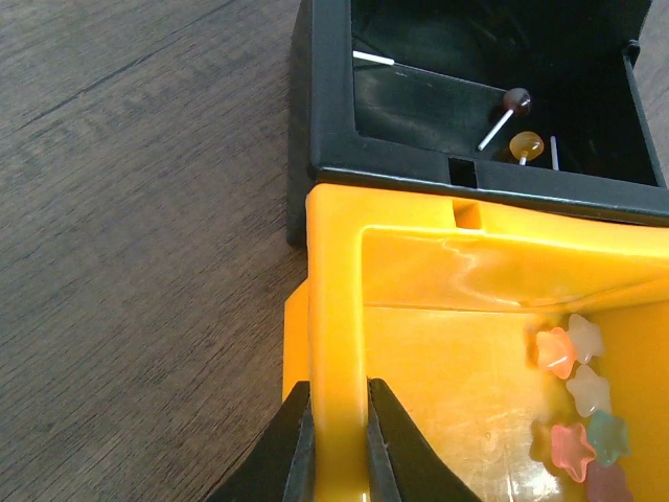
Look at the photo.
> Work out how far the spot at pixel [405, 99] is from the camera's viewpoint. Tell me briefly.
Seen from the camera, the spot at pixel [405, 99] lies at a depth of 20 cm.
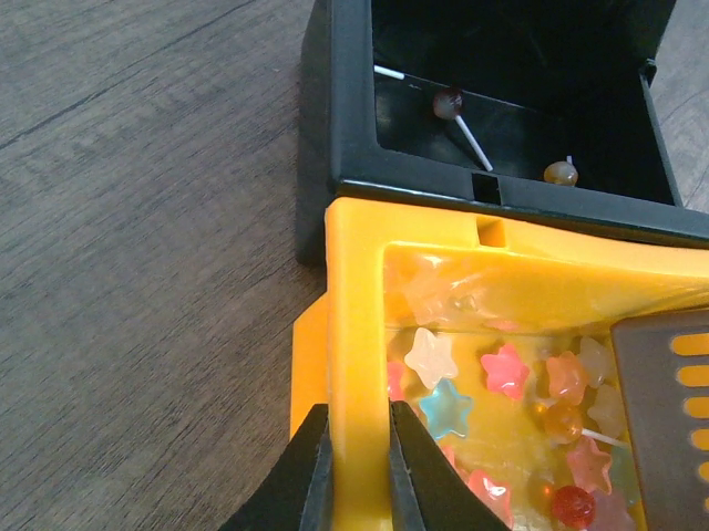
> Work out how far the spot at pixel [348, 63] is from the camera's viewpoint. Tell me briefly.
Seen from the camera, the spot at pixel [348, 63] lies at a depth of 10 cm.
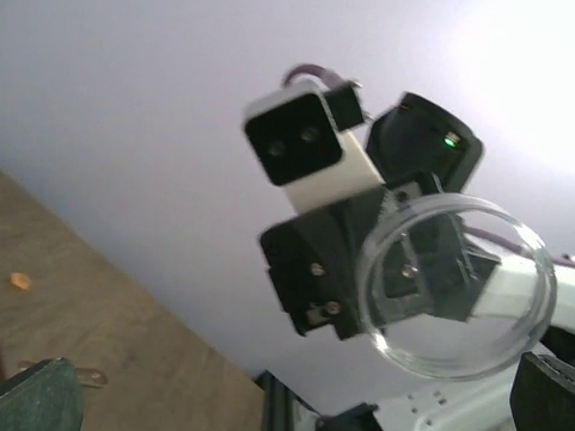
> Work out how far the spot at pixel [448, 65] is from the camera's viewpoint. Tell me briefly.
Seen from the camera, the spot at pixel [448, 65] lies at a depth of 70 cm.
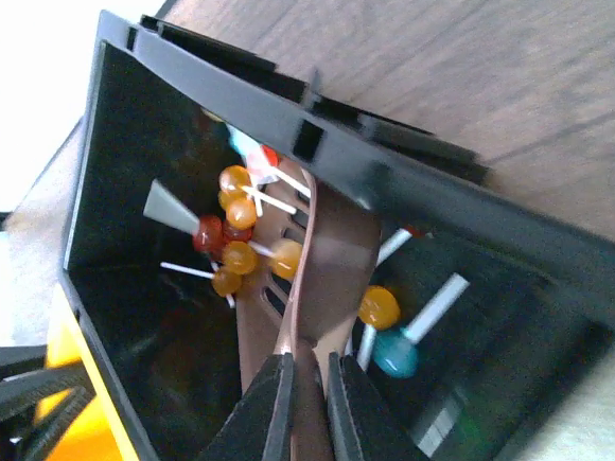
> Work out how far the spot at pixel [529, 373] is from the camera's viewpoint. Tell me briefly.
Seen from the camera, the spot at pixel [529, 373] lies at a depth of 12 cm.
